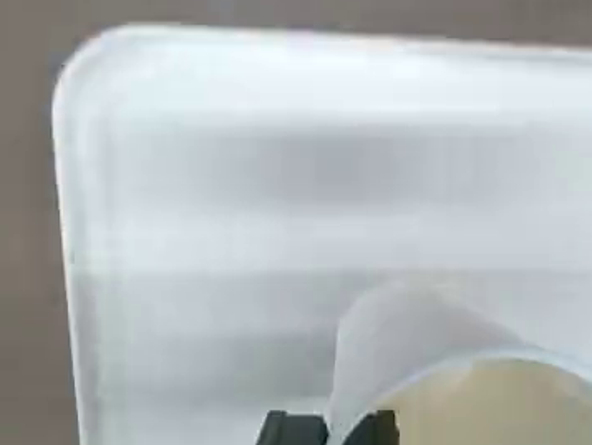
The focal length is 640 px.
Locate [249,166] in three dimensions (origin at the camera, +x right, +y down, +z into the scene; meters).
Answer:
(-0.016, -0.020, 0.241)

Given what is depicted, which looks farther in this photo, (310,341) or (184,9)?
(310,341)

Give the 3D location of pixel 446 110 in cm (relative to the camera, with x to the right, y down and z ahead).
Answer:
(5.5, -4.1, 23.0)

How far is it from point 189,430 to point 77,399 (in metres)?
0.05

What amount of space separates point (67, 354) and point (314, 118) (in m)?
0.14

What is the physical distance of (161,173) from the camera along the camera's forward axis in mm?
244

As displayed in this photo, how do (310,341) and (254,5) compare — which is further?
(310,341)

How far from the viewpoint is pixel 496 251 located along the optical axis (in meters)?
0.24

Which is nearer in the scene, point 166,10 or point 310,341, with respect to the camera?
point 166,10

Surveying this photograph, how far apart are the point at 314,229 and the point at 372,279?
30mm

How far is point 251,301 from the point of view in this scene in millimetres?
253

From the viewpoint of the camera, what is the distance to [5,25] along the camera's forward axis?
239 millimetres

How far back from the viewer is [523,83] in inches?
8.89

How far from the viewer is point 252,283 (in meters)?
0.25

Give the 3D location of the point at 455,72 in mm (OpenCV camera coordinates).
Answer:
(57, -54, 227)

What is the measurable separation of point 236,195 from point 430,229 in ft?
0.24

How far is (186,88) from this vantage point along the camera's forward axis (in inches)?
9.29

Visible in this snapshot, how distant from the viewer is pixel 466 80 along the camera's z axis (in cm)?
22.7

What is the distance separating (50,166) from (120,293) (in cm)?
5.3

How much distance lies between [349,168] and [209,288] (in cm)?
7.1

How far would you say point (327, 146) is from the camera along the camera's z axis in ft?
0.78
